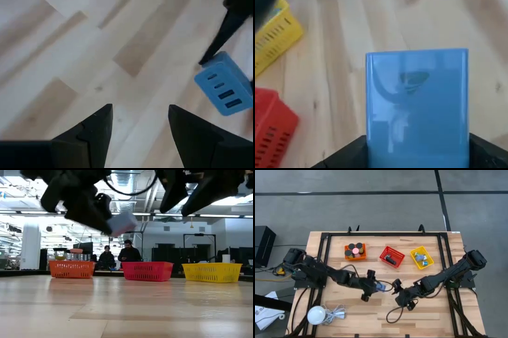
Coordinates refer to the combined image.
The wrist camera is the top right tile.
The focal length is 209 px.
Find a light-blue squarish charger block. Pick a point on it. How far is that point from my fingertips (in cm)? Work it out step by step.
Where the fingertips would meet: pixel (418, 144), depth ≈ 11.0 cm
Light-blue squarish charger block: pixel (416, 105), depth ≈ 8.6 cm
Ahead = object depth − fingertip depth = 8.6 − 11.0 = -2.4 cm
Right of the fingertips ≈ -0.3 cm
Down from the fingertips ≈ -2.0 cm
Distance = √(ahead² + right² + down²) = √((-2.4)² + (-0.3)² + (-2.0)²) = 3.1 cm
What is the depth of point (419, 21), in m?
0.287
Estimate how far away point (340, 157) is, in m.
0.077
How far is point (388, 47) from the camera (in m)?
0.286
